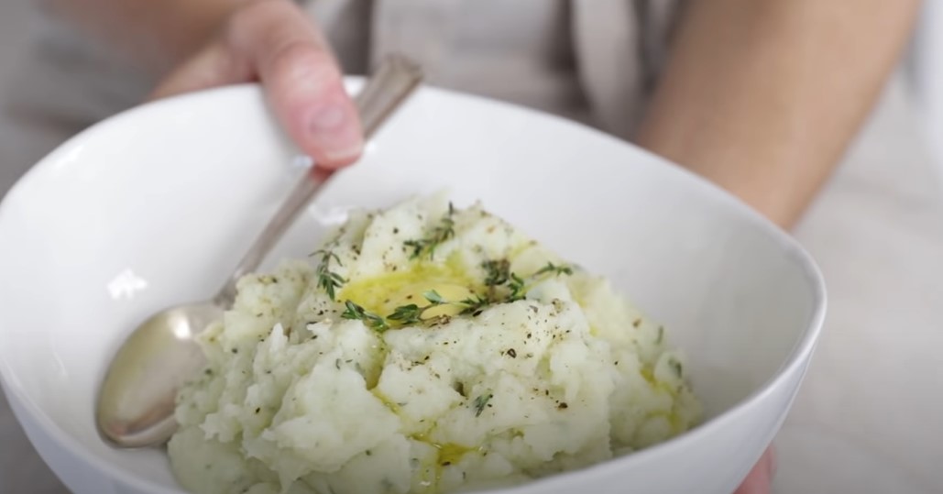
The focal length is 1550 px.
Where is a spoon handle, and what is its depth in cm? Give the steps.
Position in the image: (371, 119)
Endpoints: (217, 303), (410, 60)
Size in pixels = √((410 − 217)² + (303 − 60)²) = 310 px
True size ≈ 11.7 cm
Depth = focal length × true size ÷ size in pixels = 1550 × 11.7 ÷ 310 = 58.5 cm
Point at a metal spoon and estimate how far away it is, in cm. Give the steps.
Position in the image: (178, 327)
Endpoints: (104, 437), (411, 61)
Size in pixels = √((411 − 104)² + (437 − 61)²) = 485 px
True size ≈ 16.0 cm
Depth = focal length × true size ÷ size in pixels = 1550 × 16.0 ÷ 485 = 51.1 cm
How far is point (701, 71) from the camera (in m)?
0.71
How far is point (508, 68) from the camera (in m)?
0.76
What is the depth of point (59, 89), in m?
0.81
